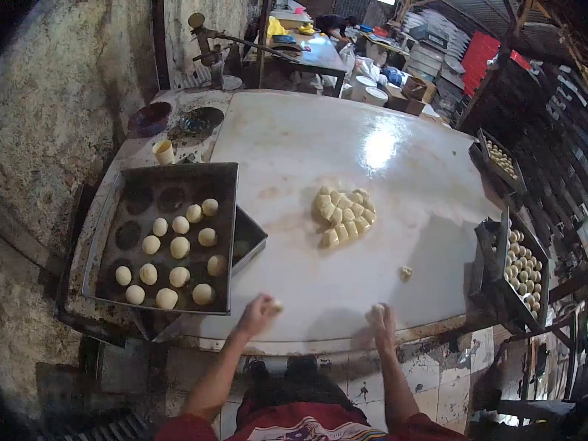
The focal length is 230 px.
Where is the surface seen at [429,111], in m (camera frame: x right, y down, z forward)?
(2.521, -2.066, 3.323)

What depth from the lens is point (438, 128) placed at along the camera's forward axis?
1.17 metres

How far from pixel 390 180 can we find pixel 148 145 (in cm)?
105.5

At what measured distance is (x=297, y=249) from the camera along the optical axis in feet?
2.07

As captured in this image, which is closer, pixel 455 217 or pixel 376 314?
pixel 376 314

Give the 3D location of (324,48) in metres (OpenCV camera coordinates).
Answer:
(0.359, -2.142, 2.186)

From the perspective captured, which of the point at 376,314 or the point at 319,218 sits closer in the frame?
the point at 376,314

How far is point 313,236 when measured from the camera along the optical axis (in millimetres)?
663

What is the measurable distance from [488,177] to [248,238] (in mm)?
1300

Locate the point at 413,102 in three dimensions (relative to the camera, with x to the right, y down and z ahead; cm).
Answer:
(158.4, -159.8, 241.6)

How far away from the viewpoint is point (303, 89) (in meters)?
2.21

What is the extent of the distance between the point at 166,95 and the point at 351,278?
1.29m

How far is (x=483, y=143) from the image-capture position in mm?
990

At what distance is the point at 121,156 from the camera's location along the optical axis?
75.6 cm

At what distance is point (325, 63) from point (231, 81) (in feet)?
3.67

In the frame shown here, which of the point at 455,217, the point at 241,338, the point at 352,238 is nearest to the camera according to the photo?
the point at 241,338

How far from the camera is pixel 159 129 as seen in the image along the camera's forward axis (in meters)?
0.85

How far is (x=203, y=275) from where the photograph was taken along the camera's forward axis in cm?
49.9

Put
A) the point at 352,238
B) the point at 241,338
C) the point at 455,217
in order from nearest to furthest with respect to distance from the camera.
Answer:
the point at 241,338 < the point at 352,238 < the point at 455,217

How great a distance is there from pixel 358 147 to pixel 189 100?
2.943 feet

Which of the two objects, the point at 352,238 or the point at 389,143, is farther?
the point at 389,143

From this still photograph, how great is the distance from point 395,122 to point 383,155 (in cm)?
35.5

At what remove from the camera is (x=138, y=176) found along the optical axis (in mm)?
586
